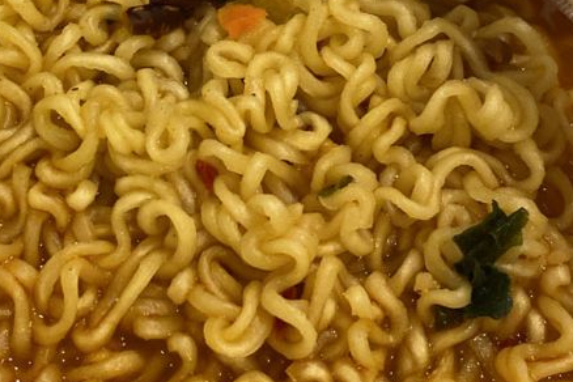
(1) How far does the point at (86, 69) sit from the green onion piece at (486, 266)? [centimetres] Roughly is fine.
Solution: Approx. 8 cm.
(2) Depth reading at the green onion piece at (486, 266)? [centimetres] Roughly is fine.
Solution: Approx. 30 cm.
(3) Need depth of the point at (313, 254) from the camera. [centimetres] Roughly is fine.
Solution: Approx. 30 cm.
